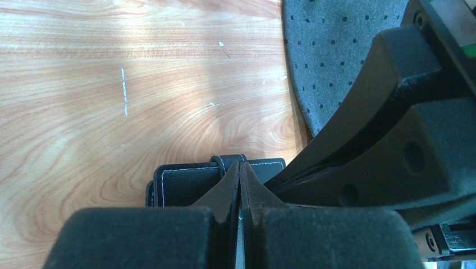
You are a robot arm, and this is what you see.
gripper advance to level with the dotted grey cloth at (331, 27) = 149 mm
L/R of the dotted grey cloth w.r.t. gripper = Right
